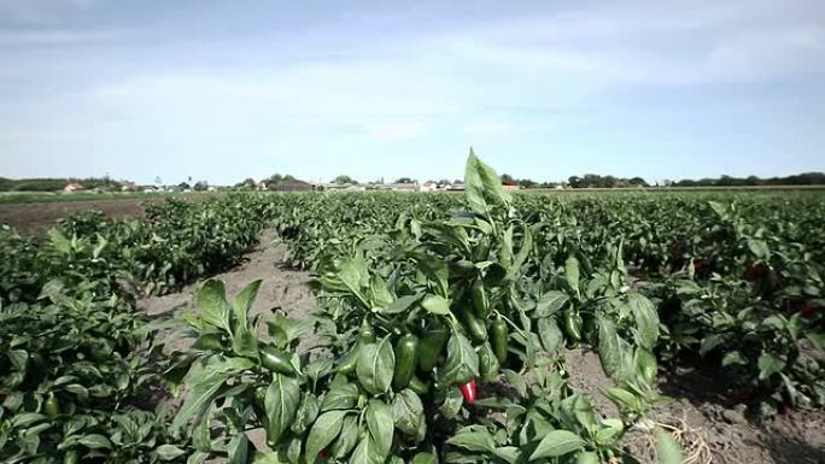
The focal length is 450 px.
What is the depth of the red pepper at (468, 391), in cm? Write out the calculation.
Edge pixels: (472, 379), (472, 404)
Physical size ≈ 7.0 cm
Size in pixels = 404 - 379 = 25 px
Depth = focal length × physical size / size in pixels = 450 × 7.0 / 25 = 126.0 cm
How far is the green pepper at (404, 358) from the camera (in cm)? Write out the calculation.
Edge pixels: (407, 333), (402, 388)
Physical size ≈ 13.5 cm
Size in pixels = √((407 - 402)² + (388 - 333)²) = 55 px
Depth = focal length × physical size / size in pixels = 450 × 13.5 / 55 = 110.5 cm
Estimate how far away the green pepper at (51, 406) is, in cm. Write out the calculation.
Edge pixels: (49, 392), (55, 417)
Physical size ≈ 12.8 cm
Size in pixels = √((55 - 49)² + (417 - 392)²) = 26 px
Depth = focal length × physical size / size in pixels = 450 × 12.8 / 26 = 221.5 cm
